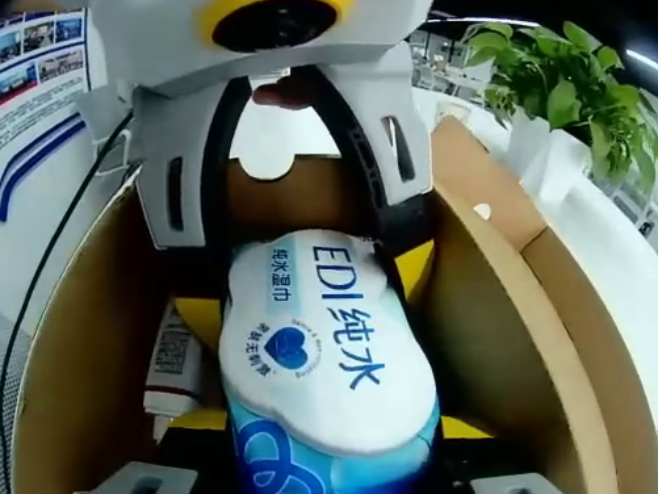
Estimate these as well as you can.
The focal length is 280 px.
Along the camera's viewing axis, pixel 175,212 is 9.4 cm out.
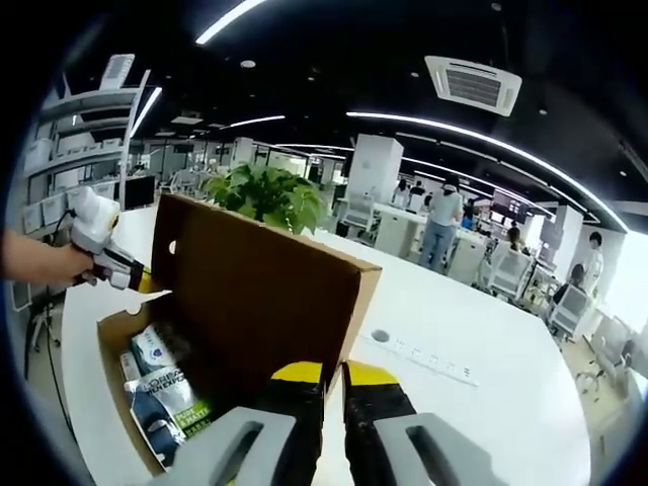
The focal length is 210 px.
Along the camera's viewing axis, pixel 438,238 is 249.6 cm out.
